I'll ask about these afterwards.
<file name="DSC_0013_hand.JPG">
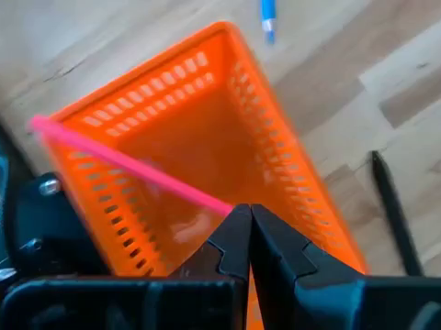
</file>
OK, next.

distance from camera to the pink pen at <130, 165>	182mm
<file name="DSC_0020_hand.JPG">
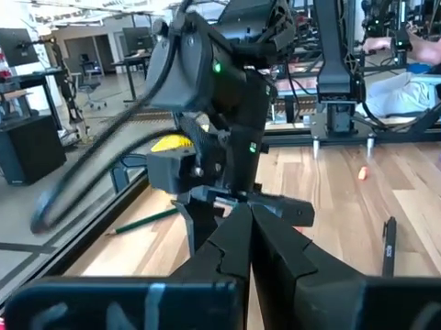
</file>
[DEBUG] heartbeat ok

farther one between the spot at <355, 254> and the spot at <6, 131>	The spot at <6, 131>
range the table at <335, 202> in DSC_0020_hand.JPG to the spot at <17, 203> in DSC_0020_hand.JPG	2884mm
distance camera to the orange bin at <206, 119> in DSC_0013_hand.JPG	212mm
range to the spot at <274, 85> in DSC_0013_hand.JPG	210mm
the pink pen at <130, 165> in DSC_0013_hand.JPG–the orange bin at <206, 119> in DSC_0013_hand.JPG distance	63mm
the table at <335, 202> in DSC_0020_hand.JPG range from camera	428mm
